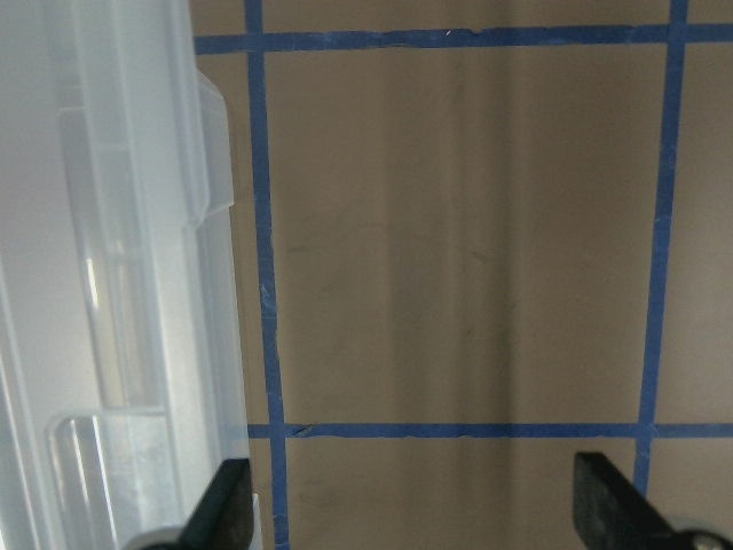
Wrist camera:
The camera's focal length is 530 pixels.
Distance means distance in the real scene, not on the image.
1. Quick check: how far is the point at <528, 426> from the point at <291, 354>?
The distance is about 16.1 centimetres.
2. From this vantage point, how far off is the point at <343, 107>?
The depth is 31.1 centimetres.
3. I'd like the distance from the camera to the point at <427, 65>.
The depth is 30.5 centimetres.
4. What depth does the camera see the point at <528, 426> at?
Depth: 34.7 centimetres.
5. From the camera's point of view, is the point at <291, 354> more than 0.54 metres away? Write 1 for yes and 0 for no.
0
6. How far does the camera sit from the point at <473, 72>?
30.5 centimetres or so.
